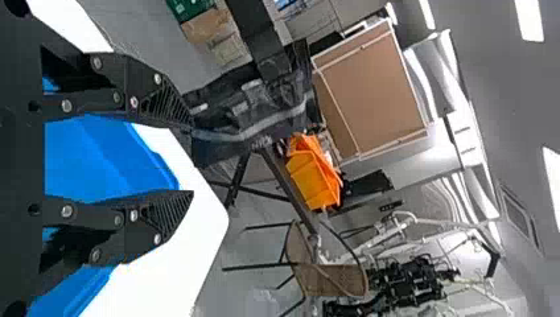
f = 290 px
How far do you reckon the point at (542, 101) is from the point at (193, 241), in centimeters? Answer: ~369.8 cm
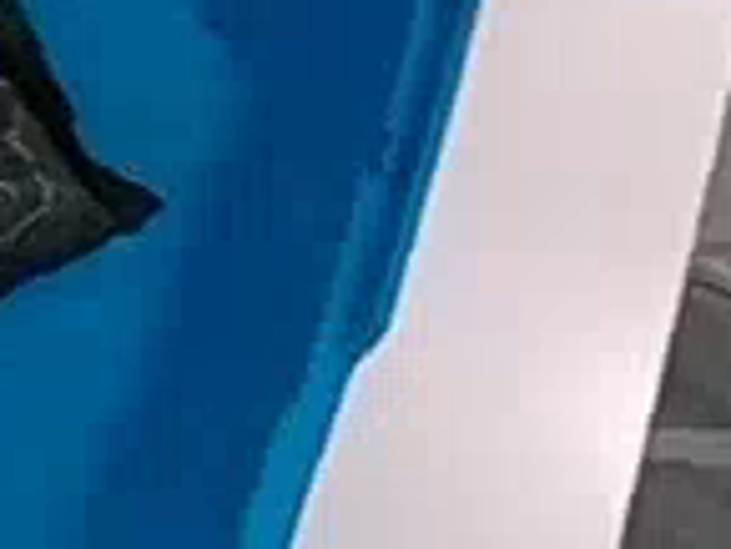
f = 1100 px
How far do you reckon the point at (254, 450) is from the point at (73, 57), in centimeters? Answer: ~12.2 cm
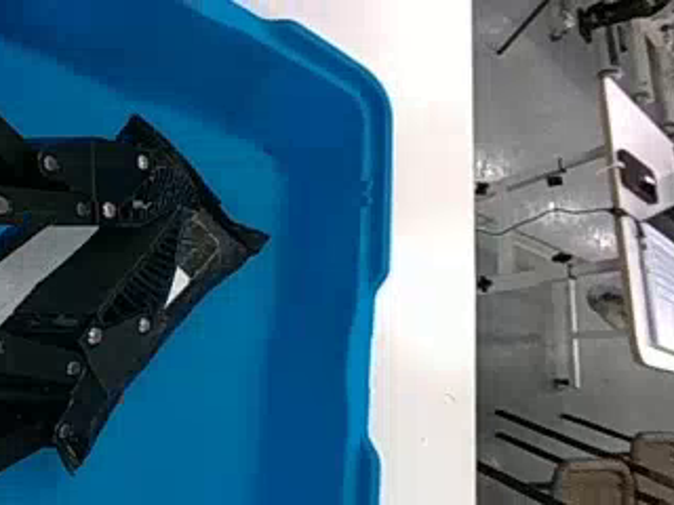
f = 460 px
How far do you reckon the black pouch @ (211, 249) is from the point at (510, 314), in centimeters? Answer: ~179.0 cm
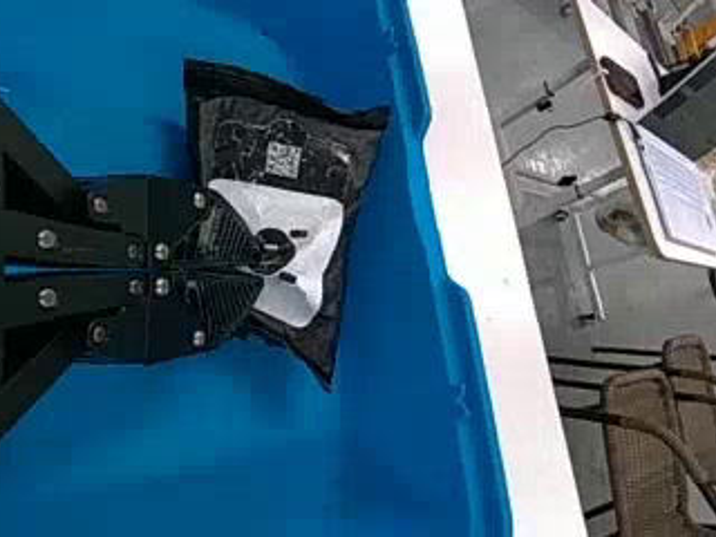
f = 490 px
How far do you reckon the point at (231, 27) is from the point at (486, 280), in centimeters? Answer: ~23.5 cm
